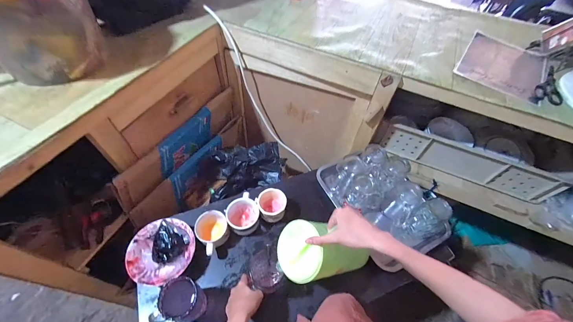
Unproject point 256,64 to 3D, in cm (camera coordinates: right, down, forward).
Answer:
(-10.4, -32.8, 82.3)

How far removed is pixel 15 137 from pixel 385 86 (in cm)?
82.5

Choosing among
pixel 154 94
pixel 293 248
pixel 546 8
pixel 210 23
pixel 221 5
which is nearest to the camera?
pixel 293 248

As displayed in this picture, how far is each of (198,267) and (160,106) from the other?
45.0 cm

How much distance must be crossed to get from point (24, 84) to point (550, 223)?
1.507 meters

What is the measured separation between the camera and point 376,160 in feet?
2.318

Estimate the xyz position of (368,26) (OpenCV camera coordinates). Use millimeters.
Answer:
(265, -433, 779)

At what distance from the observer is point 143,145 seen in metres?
0.677

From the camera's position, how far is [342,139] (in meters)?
0.915

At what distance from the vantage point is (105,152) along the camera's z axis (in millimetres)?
582

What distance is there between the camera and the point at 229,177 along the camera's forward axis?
31.70 inches

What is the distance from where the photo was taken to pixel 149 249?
608mm

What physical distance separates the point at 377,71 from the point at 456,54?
26.6cm

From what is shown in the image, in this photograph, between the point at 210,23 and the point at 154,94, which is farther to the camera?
the point at 210,23

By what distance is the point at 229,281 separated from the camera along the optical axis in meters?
0.604

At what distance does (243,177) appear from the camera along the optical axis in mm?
821

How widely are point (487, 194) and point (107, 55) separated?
1.189 meters

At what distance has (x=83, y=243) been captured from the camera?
25.82 inches

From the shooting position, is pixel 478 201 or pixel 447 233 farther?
pixel 478 201

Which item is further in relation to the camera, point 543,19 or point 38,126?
point 543,19

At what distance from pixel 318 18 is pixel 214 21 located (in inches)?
13.37

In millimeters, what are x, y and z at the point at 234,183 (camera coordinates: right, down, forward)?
(-177, 79, 827)

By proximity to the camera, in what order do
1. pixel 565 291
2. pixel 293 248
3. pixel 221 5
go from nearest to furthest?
1. pixel 293 248
2. pixel 221 5
3. pixel 565 291
